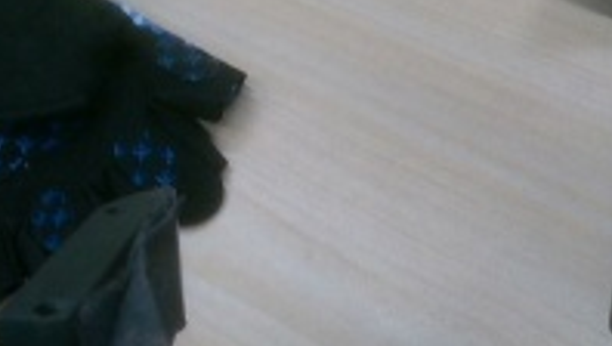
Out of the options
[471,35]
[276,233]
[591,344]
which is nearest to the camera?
[591,344]

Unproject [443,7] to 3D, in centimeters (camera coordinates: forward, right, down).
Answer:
(19.4, 4.0, -4.8)

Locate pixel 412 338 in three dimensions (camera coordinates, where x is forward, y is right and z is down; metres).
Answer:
(0.140, 0.023, 0.035)

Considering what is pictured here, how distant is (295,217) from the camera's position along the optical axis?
162 mm

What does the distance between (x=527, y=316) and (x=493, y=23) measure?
8.7cm

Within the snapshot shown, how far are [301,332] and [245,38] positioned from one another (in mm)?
93

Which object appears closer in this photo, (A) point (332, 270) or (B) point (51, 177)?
(A) point (332, 270)

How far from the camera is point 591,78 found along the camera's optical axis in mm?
172

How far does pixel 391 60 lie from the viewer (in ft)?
0.607

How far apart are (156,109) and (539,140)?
0.320 feet

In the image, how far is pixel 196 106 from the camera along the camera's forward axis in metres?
0.177

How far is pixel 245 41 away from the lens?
19.8 cm

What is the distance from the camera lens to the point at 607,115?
0.541 ft

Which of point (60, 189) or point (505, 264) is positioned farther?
point (60, 189)

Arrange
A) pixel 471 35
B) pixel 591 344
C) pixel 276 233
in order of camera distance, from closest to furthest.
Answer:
pixel 591 344, pixel 276 233, pixel 471 35

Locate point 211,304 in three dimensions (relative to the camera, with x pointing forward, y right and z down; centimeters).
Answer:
(15.2, -2.1, 3.0)

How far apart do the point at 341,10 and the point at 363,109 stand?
0.039 metres

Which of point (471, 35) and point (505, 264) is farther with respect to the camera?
point (471, 35)

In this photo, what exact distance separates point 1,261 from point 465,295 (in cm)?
11.0

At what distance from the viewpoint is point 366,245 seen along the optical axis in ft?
0.508

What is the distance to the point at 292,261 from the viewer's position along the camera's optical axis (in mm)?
155

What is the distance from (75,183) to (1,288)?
3.1 centimetres

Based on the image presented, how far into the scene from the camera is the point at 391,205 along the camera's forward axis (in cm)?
16.0
